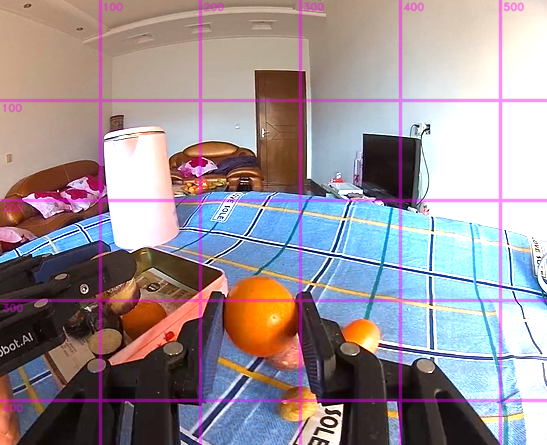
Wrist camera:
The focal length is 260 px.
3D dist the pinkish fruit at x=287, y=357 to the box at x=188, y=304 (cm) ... 10
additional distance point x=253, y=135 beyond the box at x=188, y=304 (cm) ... 402
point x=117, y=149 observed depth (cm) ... 37
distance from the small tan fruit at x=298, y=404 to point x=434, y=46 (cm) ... 189
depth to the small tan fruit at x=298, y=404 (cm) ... 14
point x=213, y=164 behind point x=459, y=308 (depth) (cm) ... 328
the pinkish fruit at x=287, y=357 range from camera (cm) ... 17
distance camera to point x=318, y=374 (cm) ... 7
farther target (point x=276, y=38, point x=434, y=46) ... point x=276, y=38
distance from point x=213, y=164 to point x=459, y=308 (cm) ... 357
